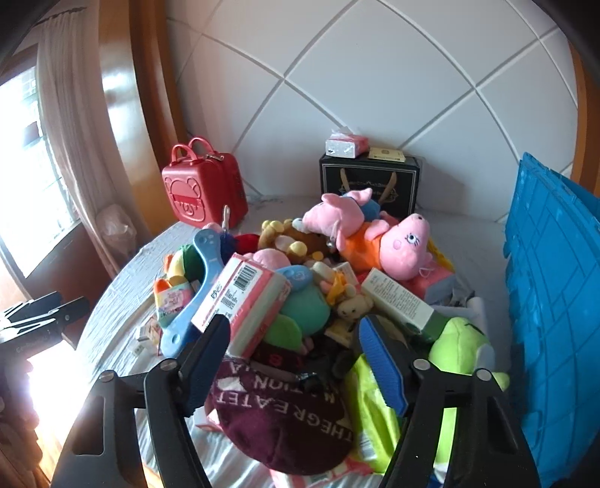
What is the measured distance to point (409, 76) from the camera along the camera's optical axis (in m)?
0.441

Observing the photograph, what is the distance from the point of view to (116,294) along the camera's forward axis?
1.742ft

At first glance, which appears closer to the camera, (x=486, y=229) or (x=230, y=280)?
(x=230, y=280)

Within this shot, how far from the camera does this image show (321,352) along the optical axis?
0.286 m

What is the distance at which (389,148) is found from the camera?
2.003 ft

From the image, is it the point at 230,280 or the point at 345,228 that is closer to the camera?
the point at 230,280

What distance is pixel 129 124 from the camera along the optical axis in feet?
2.192

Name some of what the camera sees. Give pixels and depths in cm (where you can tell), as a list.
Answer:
- pink tissue pack (244, 297): 26.6 cm
- black gift bag (369, 184)
- blue crate (555, 300)
- maroon cap (278, 413): 19.7 cm
- blue boomerang-shaped toy (207, 285)
- green plush (458, 349): 20.7 cm

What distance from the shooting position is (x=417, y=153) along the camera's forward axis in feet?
1.910

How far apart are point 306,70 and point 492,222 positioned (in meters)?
0.793

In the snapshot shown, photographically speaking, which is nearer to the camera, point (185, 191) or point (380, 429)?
point (380, 429)

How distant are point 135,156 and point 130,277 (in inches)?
22.77

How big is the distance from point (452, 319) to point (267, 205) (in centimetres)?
68.2

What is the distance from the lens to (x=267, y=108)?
2.144ft

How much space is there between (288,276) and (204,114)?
78.4 cm

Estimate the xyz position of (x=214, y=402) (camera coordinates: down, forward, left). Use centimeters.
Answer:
(17.4, 22.4, 9.7)

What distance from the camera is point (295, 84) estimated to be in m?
0.574

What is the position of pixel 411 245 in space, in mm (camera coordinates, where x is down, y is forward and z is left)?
(-18, 346, -189)
